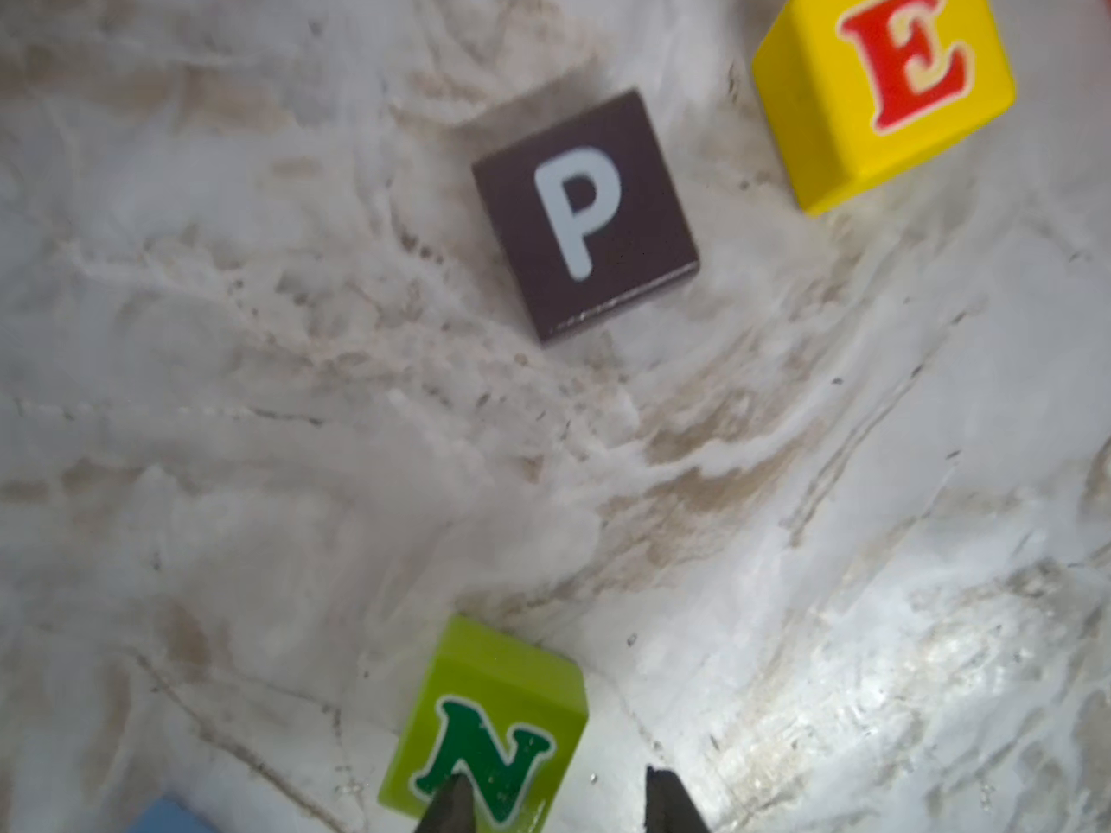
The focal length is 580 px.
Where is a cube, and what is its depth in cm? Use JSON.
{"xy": [500, 716], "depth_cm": 10.0}
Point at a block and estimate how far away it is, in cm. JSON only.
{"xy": [880, 72], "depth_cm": 9.0}
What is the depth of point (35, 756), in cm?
11.6
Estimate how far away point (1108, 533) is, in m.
0.121
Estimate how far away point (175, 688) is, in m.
0.116
